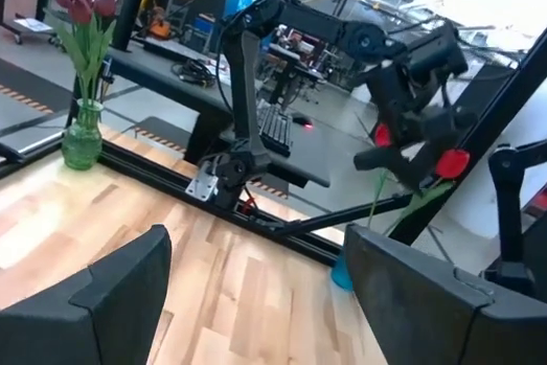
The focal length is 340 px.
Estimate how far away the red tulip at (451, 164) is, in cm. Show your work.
True size ≈ 5.0 cm
Edge pixels: (443, 177), (462, 149)
Apparent size = √((462 − 443)² + (177 − 149)²) = 34 px
Depth = focal length × true size / apparent size = 340 × 5.0 / 34 = 50.0 cm
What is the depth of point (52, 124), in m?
2.524
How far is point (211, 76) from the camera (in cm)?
106.3
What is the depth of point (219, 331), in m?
0.483
